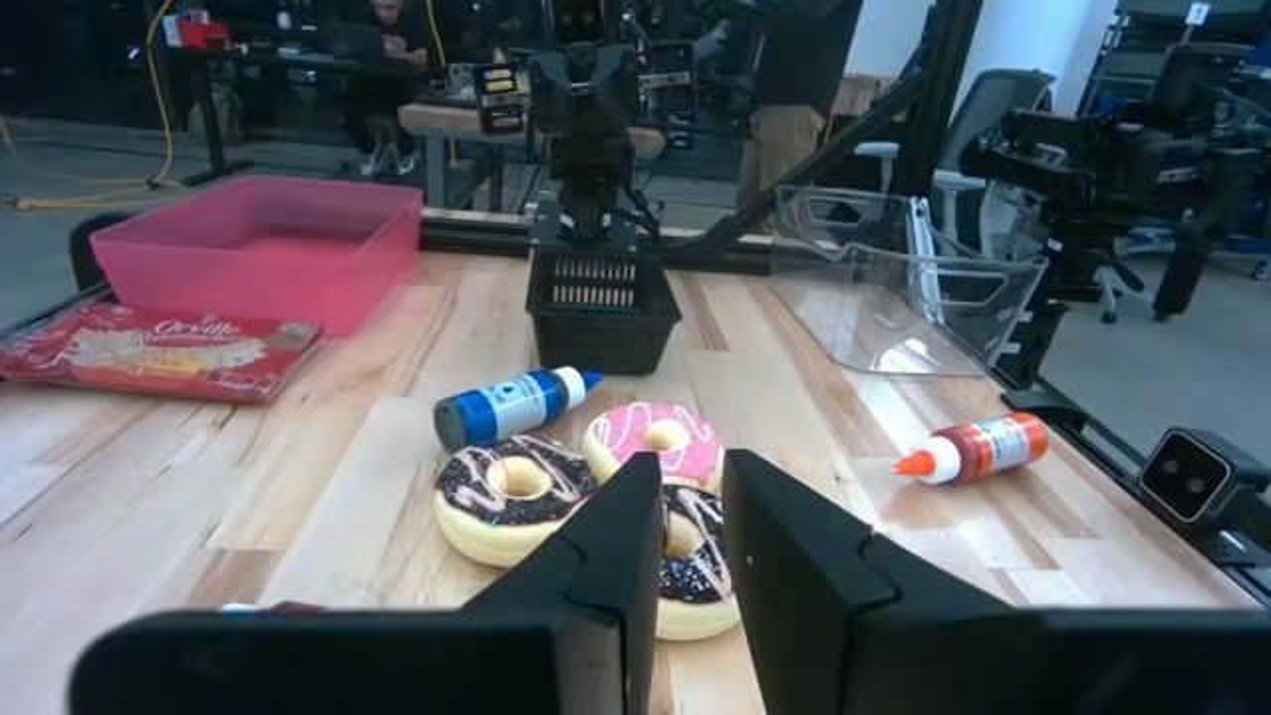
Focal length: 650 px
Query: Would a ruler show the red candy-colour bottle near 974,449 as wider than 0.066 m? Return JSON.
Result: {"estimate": false}
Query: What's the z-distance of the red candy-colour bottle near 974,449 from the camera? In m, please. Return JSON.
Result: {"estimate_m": 0.399}
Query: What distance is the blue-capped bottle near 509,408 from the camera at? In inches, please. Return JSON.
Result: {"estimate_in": 15.2}
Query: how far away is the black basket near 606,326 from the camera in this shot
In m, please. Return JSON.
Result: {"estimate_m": 0.466}
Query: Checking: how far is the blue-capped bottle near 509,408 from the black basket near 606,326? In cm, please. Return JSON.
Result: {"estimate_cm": 11.1}
